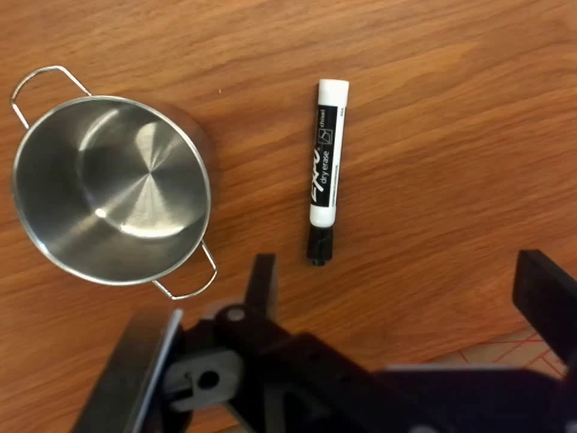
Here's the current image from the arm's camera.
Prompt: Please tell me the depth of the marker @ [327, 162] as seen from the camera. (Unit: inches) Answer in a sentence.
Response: Measured from the camera, the marker @ [327, 162] is 11.0 inches away.

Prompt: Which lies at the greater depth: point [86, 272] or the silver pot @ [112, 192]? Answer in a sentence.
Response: Between the silver pot @ [112, 192] and point [86, 272], the one that lies farther from the camera is the silver pot @ [112, 192].

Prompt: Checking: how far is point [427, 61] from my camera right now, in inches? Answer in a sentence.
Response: The distance between the lens and point [427, 61] is 10.9 inches.

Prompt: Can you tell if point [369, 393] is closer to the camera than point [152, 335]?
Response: yep

